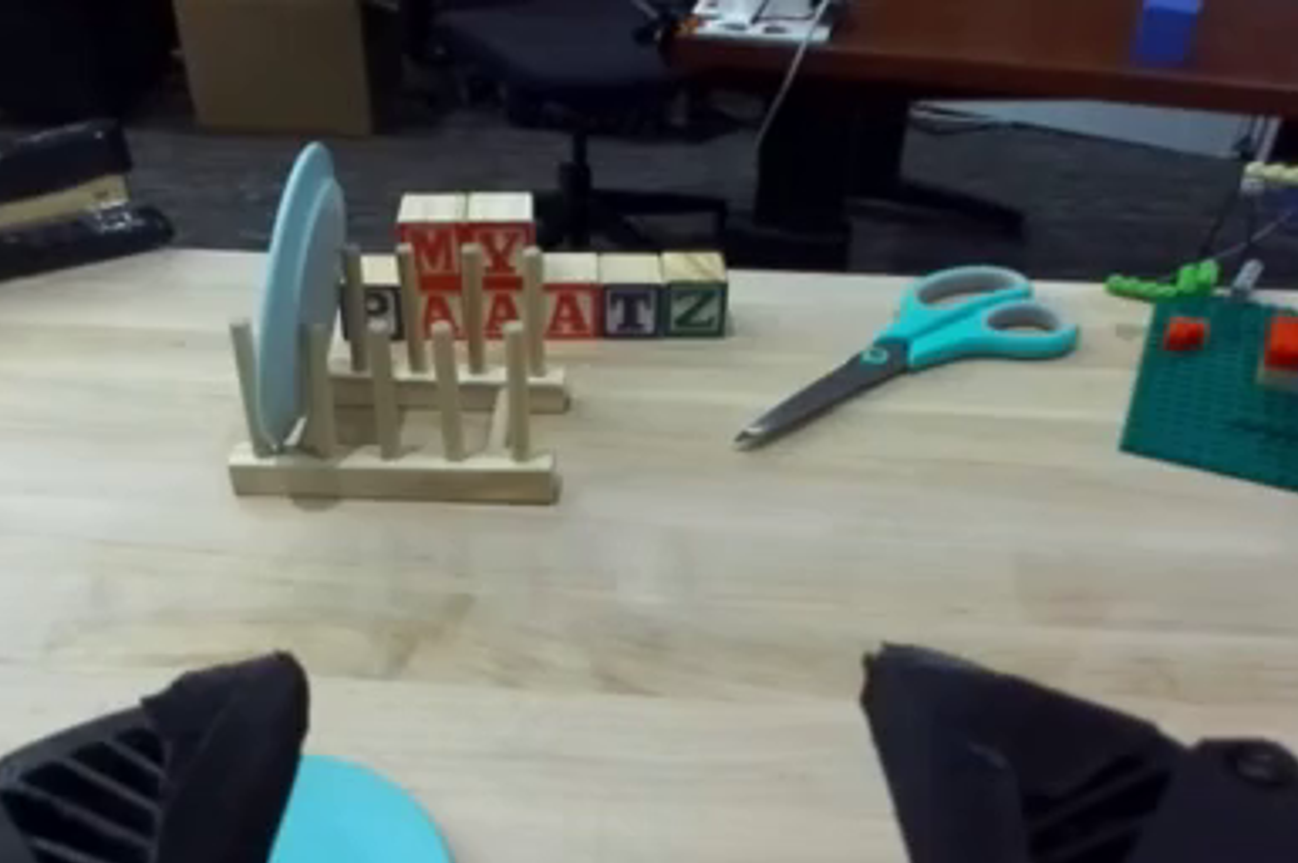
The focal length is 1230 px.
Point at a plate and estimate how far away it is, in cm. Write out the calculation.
Pixel: (311, 203)
Endpoints: (277, 442), (322, 146)
Size in pixels = √((322 - 277)² + (442 - 146)²) = 299 px
Real size ≈ 10.9 cm
Distance from the camera = focal length · real size / size in pixels = 1230 · 10.9 / 299 = 44.8 cm
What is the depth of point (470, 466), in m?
0.473
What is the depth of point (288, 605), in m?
0.434
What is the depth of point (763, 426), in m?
0.512
